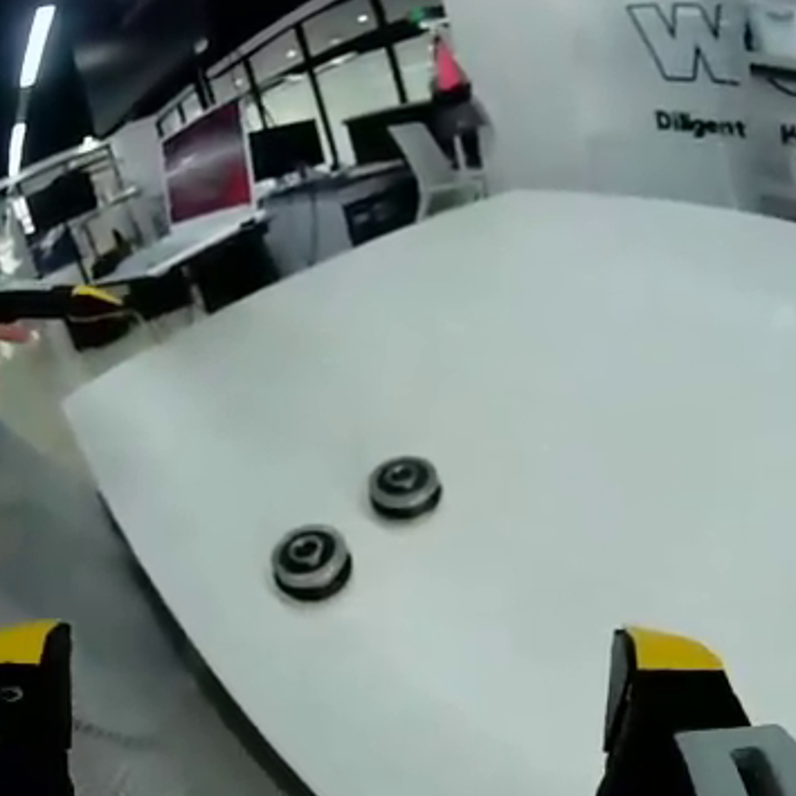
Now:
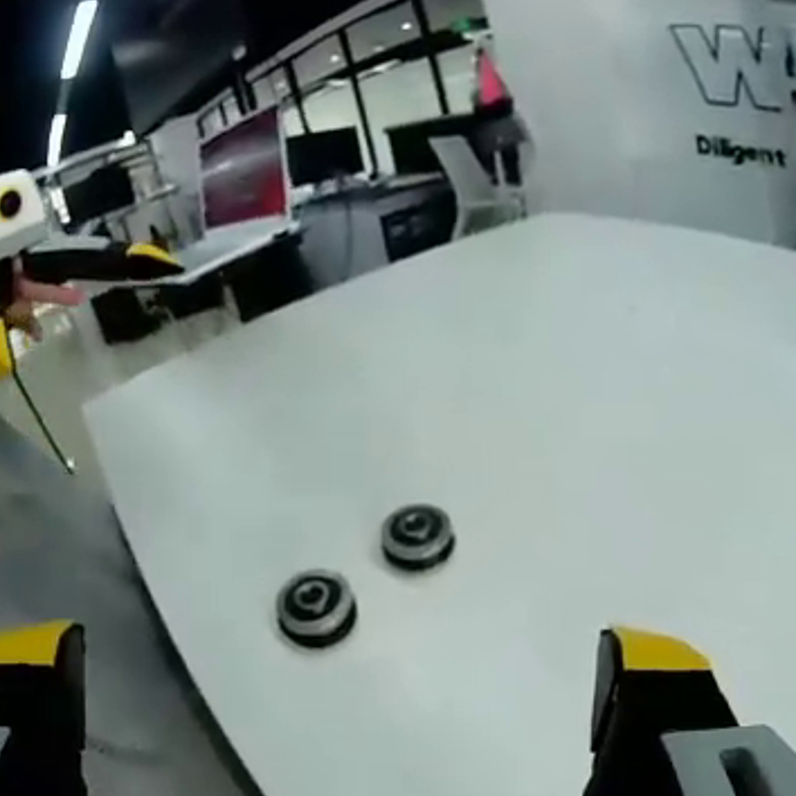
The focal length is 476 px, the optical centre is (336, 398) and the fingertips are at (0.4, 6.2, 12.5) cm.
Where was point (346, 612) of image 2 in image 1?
[341, 564]
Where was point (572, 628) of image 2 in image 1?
[559, 578]
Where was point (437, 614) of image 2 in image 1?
[429, 563]
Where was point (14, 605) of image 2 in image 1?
[4, 593]
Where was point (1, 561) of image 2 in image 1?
out of view
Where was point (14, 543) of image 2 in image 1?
[3, 537]
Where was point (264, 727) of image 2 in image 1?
[269, 686]
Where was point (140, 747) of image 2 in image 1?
[140, 732]
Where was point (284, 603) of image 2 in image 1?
[279, 559]
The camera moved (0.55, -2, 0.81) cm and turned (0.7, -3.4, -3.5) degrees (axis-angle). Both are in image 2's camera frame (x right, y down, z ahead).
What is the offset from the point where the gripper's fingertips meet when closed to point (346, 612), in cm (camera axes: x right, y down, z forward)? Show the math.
Same point in image 1: (341, 564)
Lens distortion: too large to triangulate
Estimated depth ≈ 22.5 cm
Right of the camera ≈ 0.5 cm
Down from the camera ≈ 10.9 cm
Offset = (right, down, depth) - fingertips = (0.5, 10.9, 22.5) - (0.4, 6.2, 12.5) = (0.1, 4.7, 10.0) cm
Between the fingers? no
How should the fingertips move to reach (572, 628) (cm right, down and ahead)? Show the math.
Same point in image 1: (559, 578)
Lens distortion: too large to triangulate
Estimated depth ≈ 19.8 cm
Right of the camera ≈ 11.9 cm
Down from the camera ≈ 11.6 cm
Offset = (right, down, depth) - fingertips = (11.9, 11.6, 19.8) - (0.4, 6.2, 12.5) = (11.5, 5.4, 7.3) cm
Between the fingers? no
